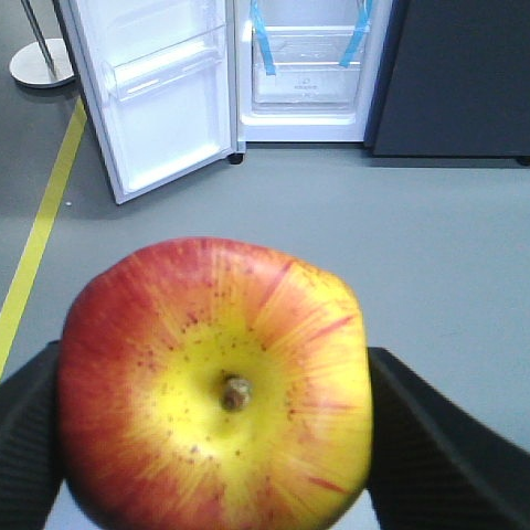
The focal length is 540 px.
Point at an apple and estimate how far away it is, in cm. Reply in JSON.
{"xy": [215, 391], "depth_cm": 10.4}
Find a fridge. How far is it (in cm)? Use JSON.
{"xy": [189, 80], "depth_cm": 128.5}
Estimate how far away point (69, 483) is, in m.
0.106
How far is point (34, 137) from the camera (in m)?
1.720
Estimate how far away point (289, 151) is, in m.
1.616
